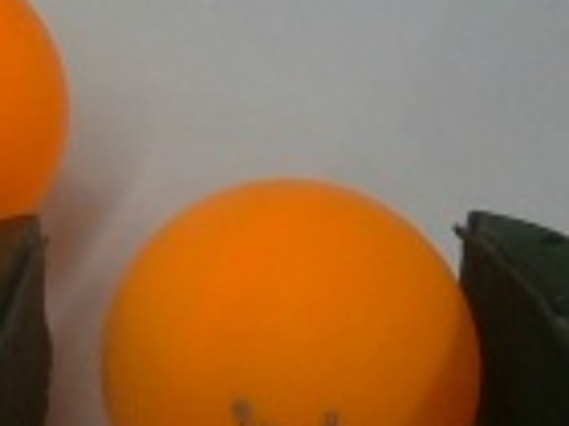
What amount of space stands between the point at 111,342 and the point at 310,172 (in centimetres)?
6.7

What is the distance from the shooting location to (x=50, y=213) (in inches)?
4.94

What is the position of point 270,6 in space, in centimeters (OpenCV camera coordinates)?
(-0.3, -3.7, 16.0)

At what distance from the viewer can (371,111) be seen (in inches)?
5.92

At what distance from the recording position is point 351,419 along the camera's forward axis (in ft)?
0.263

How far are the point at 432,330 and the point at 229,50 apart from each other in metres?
0.087

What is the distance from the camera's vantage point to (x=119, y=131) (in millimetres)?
137

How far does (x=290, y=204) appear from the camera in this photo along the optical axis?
79 mm

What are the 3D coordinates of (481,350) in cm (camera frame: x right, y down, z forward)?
(1.9, 1.4, 8.9)

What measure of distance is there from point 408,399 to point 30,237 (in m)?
0.045

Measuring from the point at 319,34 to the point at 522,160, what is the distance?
1.60 inches

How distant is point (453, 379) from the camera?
0.254 ft

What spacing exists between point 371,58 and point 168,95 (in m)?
0.037

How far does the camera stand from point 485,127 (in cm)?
15.4

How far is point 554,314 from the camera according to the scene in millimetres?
79

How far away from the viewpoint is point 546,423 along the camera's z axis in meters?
0.079

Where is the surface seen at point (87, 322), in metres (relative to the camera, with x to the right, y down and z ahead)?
(-0.027, 0.015, 0.117)
